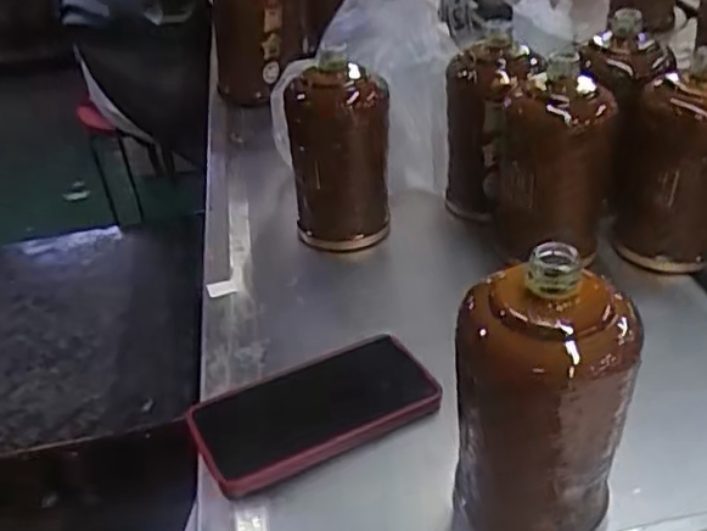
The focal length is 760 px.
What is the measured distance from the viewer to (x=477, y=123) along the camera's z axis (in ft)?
2.383

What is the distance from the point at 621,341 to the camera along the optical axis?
371mm

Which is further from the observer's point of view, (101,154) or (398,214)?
(101,154)

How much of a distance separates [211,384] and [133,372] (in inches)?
25.79

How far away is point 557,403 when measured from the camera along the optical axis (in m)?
0.373

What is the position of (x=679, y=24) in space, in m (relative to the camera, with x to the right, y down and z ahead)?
(0.479, -0.353, 1.113)

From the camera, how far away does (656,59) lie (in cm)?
70.6

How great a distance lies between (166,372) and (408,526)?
764mm

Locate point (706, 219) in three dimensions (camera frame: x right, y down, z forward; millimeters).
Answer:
(308, -40, 662)

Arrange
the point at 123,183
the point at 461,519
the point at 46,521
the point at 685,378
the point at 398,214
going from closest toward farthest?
the point at 461,519
the point at 685,378
the point at 398,214
the point at 46,521
the point at 123,183

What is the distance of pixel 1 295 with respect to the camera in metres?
1.428

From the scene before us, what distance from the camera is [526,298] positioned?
39.2 centimetres

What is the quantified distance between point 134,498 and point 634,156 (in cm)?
92.9

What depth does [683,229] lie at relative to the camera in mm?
667

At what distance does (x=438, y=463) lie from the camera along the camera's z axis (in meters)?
0.505

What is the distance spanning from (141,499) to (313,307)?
701mm

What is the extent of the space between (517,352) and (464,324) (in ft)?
0.122

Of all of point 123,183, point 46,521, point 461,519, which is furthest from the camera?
point 123,183

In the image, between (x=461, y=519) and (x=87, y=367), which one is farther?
(x=87, y=367)

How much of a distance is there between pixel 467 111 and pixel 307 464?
39.1 cm

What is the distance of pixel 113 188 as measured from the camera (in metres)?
2.184

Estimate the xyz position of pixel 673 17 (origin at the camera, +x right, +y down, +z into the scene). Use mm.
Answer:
(468, -362, 1109)

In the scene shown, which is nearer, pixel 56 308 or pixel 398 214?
pixel 398 214
